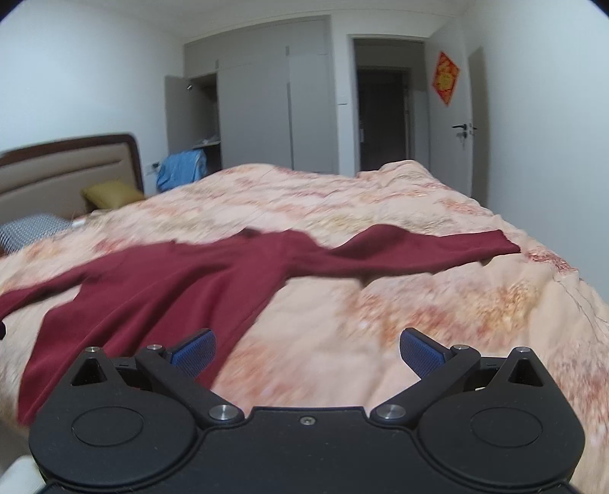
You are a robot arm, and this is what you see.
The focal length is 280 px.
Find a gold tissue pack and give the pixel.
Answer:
This photo doesn't show any gold tissue pack.
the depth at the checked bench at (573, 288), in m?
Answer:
No checked bench in view, so I can't say.
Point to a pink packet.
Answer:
I can't find the pink packet in this picture.
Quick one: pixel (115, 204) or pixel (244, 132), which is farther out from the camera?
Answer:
Pixel (244, 132), it's more distant.
